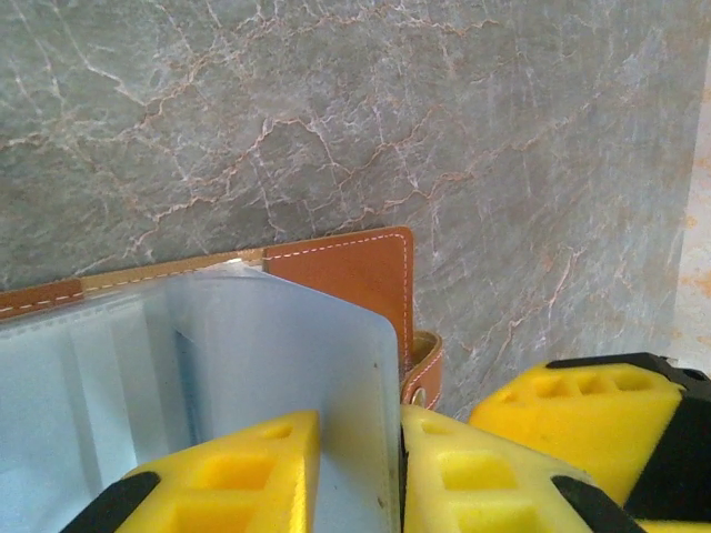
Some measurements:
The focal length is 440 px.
point (603, 386) depth estimate (meters) = 0.140
distance point (668, 402) to point (270, 383) (meters) = 0.117
estimated depth of point (270, 383) (meters) = 0.100
